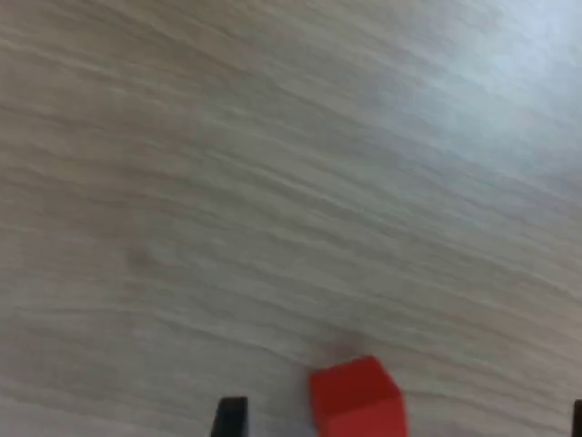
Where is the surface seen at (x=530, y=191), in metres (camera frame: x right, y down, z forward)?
(0.085, -0.010, 0.198)

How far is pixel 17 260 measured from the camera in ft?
0.540

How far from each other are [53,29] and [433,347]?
16.1 cm

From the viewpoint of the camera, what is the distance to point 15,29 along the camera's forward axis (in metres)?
0.151

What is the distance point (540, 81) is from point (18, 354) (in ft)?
0.620

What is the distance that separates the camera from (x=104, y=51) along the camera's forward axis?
0.157 m

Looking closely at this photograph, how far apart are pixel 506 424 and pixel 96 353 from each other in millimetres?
157

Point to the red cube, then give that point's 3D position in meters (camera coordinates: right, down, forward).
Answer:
(356, 397), at (0.021, 0.057, 0.178)

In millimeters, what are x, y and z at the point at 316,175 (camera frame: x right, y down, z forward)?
(9, -15, 179)

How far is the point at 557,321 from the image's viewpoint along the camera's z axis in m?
0.215

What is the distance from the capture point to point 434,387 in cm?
20.9

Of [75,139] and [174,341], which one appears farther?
[174,341]

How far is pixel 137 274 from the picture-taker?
173 millimetres

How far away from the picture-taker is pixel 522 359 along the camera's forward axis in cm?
21.5

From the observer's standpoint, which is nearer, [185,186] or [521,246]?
[185,186]

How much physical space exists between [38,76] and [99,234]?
0.047 m

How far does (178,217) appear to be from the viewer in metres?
0.172
